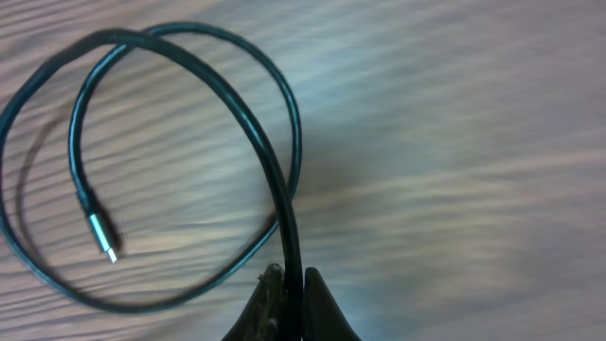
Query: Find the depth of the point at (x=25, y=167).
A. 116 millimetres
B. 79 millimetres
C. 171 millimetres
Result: C
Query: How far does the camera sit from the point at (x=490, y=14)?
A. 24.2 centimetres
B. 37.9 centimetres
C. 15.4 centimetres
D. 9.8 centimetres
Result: C
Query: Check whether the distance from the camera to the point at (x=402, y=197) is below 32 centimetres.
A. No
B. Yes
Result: B
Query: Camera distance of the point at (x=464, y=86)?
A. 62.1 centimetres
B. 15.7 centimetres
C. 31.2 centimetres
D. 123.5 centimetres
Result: B
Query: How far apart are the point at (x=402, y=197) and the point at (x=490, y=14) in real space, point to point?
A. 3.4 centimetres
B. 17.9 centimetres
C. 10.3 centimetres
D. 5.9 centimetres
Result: C
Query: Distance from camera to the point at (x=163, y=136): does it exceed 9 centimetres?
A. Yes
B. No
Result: A
